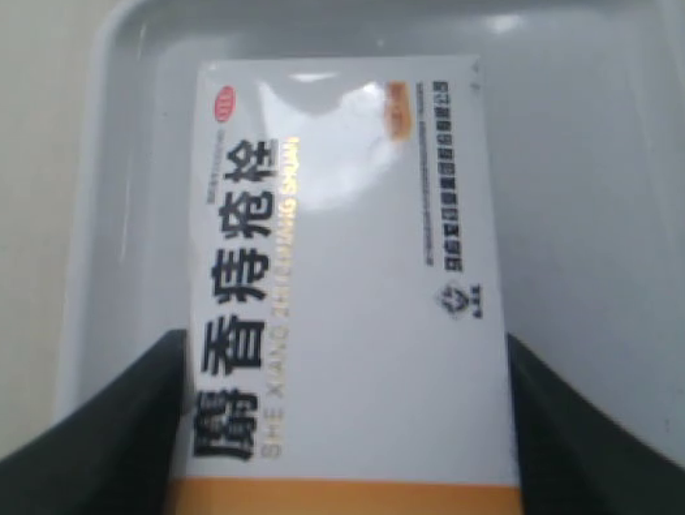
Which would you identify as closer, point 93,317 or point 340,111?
point 340,111

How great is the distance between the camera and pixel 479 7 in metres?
0.212

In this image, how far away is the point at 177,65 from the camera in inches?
8.57

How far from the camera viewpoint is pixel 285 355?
9.7 centimetres

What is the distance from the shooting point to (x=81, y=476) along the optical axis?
7.1 cm

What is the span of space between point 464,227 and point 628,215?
0.110m

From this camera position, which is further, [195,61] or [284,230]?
[195,61]

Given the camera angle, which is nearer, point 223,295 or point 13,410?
point 223,295

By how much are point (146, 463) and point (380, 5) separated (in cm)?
17.6

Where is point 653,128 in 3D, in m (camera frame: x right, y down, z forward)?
(0.095, -0.040, 0.196)

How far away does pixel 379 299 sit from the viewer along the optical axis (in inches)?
3.88

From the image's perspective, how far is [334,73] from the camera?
0.362 ft

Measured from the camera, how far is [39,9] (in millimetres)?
230

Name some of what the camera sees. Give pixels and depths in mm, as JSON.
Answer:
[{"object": "white medicine box", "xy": [343, 301], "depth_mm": 98}, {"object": "white tray", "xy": [629, 184], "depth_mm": 193}]

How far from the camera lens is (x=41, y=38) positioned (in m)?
0.227

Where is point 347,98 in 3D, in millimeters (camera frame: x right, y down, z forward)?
(1, -27, 109)

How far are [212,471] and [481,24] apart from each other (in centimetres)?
17.3

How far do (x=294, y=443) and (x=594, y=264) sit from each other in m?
0.135
